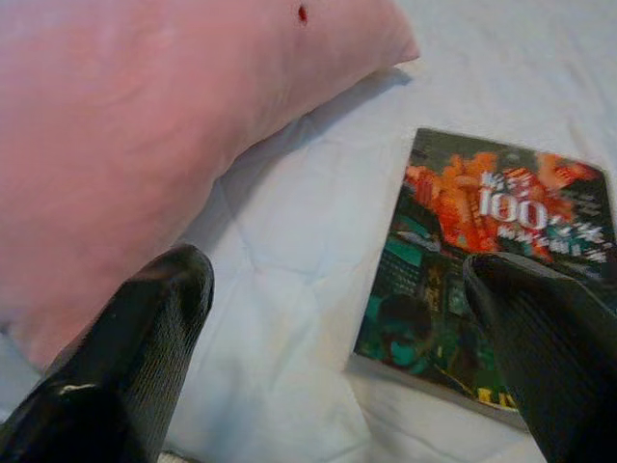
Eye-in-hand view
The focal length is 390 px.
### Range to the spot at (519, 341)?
~7.8 cm

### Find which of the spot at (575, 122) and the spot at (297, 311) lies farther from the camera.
The spot at (575, 122)

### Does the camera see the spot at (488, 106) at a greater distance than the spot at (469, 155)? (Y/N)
Y

